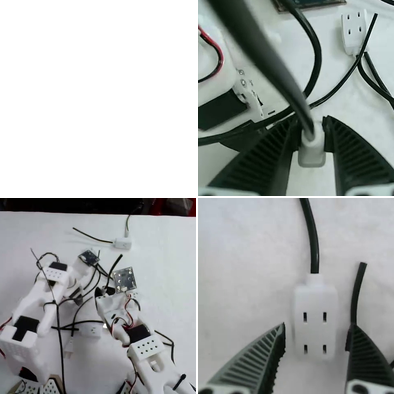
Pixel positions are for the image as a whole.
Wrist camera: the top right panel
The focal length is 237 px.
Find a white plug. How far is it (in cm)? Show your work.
Position in the image: (310, 154)
Endpoints: (300, 144), (324, 144)
Size in pixels = 324 − 300 = 24 px
Real size ≈ 1.2 cm
Depth = focal length × real size ÷ size in pixels = 237 × 1.2 ÷ 24 = 11.8 cm
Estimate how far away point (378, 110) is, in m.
0.223
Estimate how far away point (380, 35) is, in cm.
27.5
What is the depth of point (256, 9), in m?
0.325
